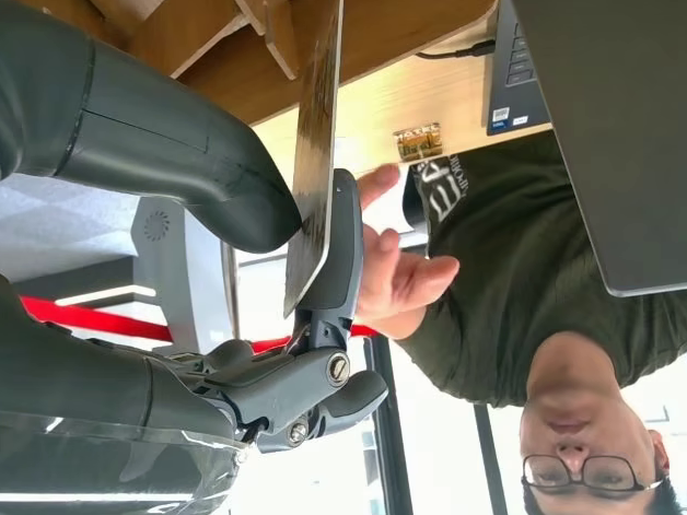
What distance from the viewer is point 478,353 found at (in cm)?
74.0

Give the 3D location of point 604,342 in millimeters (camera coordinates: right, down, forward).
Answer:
(362, 120, 687)

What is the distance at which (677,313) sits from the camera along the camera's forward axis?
0.69 m

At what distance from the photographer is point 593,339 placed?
69.1 centimetres

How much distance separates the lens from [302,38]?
0.23 meters

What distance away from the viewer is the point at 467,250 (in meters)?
0.80

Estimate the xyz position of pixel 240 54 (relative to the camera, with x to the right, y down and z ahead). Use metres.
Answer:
(-0.058, -0.113, 0.258)

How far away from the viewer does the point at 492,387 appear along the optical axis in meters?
0.74

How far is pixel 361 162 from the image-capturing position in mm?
607

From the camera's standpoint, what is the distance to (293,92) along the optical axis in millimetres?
230

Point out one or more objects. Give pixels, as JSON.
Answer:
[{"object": "thin card", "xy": [316, 161]}]
